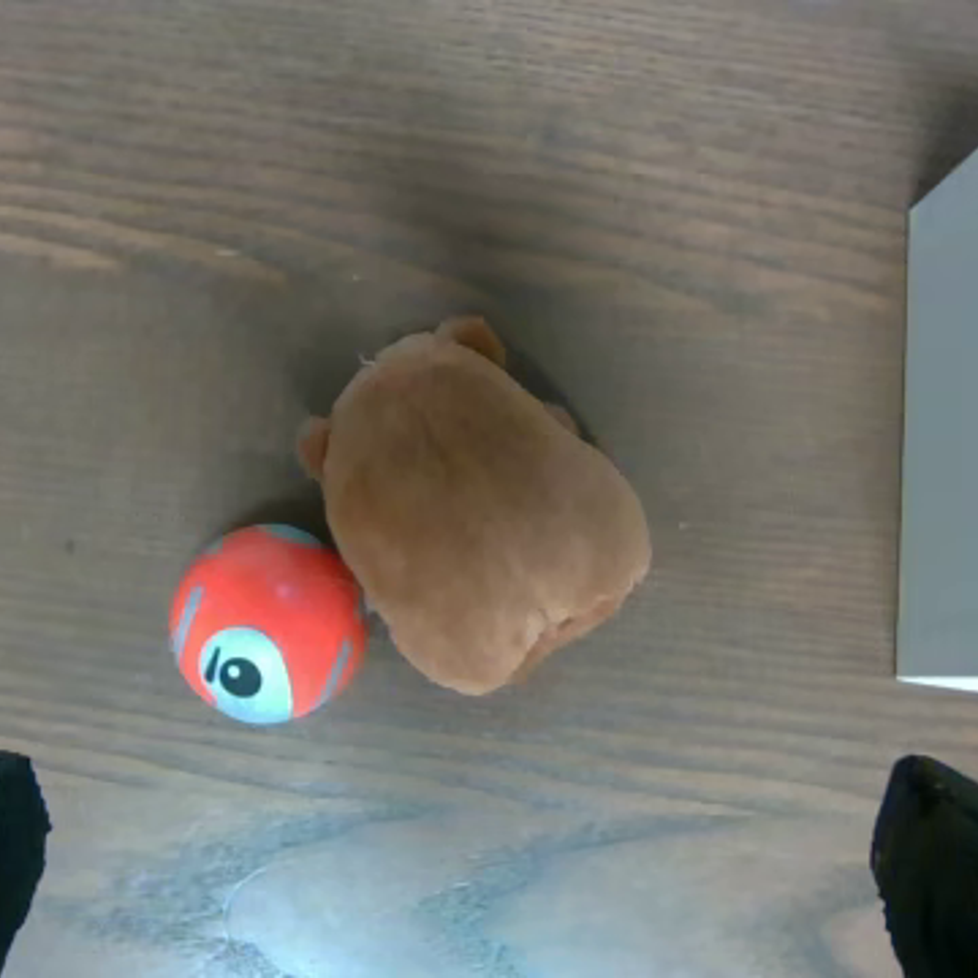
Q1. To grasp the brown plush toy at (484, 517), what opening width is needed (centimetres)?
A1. About 7.2 centimetres

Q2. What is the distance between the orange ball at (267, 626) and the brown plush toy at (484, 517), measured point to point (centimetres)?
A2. About 6.9 centimetres

